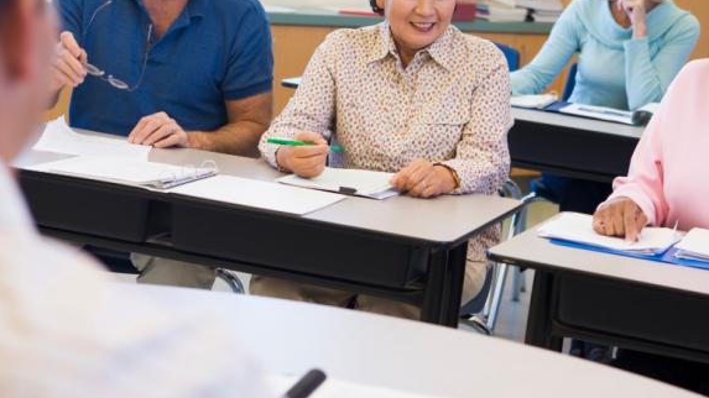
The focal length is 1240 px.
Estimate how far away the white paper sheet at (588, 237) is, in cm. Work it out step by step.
Endpoints: (541, 224), (673, 246)
Actual size ≈ 25.3 cm
Apparent size = √((673 - 541)² + (246 - 224)²) = 134 px
Depth = focal length × actual size / apparent size = 1240 × 25.3 / 134 = 234.1 cm
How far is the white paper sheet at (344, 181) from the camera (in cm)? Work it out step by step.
Endpoints: (278, 179), (397, 193)
Actual size ≈ 25.2 cm
Apparent size = √((397 - 278)² + (193 - 179)²) = 120 px
Depth = focal length × actual size / apparent size = 1240 × 25.2 / 120 = 260.4 cm
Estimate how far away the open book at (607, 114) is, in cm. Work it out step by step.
Endpoints: (559, 111), (653, 112)
Actual size ≈ 29.8 cm
Apparent size = √((653 - 559)² + (112 - 111)²) = 94 px
Depth = focal length × actual size / apparent size = 1240 × 29.8 / 94 = 393.1 cm
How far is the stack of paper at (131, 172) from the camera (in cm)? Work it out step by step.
Endpoints: (24, 168), (215, 174)
Actual size ≈ 39.0 cm
Apparent size = √((215 - 24)² + (174 - 168)²) = 191 px
Depth = focal length × actual size / apparent size = 1240 × 39.0 / 191 = 253.2 cm
